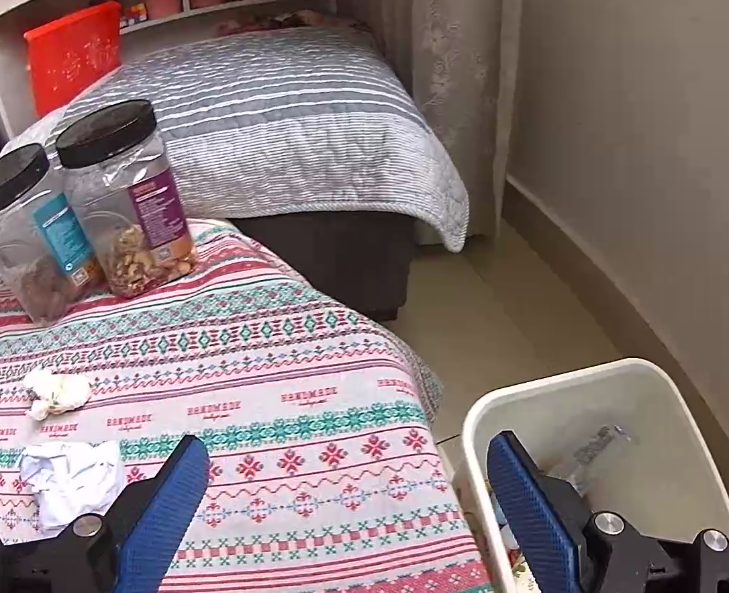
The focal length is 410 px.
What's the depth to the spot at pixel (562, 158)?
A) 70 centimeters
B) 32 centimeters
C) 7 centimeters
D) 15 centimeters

A

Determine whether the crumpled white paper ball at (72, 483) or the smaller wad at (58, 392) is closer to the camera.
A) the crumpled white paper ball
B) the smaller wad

A

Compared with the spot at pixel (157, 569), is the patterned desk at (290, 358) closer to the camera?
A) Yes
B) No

B

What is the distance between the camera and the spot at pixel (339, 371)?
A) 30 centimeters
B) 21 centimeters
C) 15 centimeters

A

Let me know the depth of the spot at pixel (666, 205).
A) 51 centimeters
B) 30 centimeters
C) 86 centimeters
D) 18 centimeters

A

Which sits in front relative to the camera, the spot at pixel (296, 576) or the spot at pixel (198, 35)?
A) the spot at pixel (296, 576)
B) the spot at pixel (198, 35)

A

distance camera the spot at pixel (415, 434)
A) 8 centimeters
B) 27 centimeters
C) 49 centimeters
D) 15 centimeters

B

